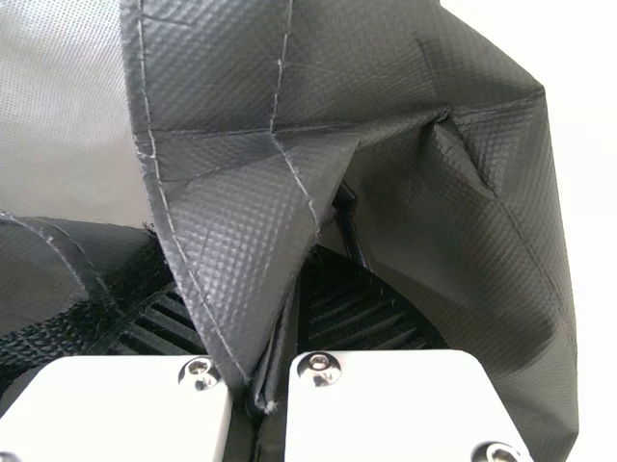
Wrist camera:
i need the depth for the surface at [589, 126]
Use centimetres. I'd say 31.8 centimetres.
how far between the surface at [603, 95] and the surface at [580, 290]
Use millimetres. Close to 157 millimetres.
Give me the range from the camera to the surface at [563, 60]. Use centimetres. Estimated at 29.4 centimetres.
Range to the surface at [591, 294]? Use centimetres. 30.8 centimetres.
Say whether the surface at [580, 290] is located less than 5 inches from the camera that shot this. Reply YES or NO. NO
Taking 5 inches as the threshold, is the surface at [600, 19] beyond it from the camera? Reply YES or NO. YES
